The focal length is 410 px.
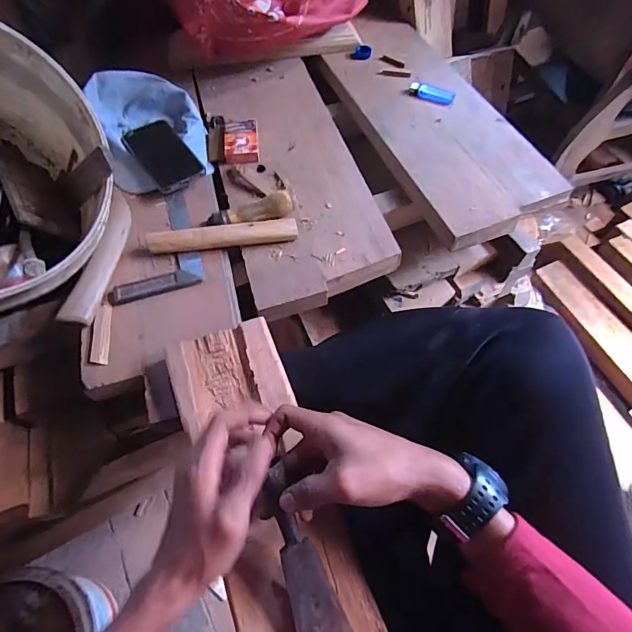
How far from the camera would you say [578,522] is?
0.32 m

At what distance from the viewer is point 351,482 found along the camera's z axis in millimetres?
294

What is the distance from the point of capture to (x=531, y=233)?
1.40 m

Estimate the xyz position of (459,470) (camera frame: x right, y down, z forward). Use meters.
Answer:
(0.110, 0.118, 0.316)

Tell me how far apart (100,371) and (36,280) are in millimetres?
122

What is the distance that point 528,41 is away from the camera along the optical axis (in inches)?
52.31

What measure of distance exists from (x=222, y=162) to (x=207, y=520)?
1.767ft

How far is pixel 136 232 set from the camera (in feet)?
1.92

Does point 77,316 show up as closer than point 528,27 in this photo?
Yes

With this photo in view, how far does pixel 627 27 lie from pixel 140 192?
119.1 centimetres

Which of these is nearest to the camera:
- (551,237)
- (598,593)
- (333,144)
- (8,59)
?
(598,593)

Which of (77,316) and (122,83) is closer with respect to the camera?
(77,316)

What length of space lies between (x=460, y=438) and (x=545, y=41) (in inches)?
58.09

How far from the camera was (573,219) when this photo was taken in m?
1.51

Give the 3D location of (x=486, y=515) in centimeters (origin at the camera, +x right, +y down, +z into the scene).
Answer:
(12.4, 14.5, 30.1)

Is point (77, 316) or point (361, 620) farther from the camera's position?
point (77, 316)

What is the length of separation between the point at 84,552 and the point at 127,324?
0.77 meters

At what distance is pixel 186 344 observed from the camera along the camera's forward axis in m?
0.47

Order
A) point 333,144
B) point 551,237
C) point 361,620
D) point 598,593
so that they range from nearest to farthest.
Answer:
point 598,593, point 361,620, point 333,144, point 551,237

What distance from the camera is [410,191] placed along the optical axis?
0.67 meters

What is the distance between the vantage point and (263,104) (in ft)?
2.40

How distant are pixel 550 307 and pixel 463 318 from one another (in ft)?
3.42

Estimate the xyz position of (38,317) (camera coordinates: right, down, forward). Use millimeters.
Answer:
(-382, 2, 569)
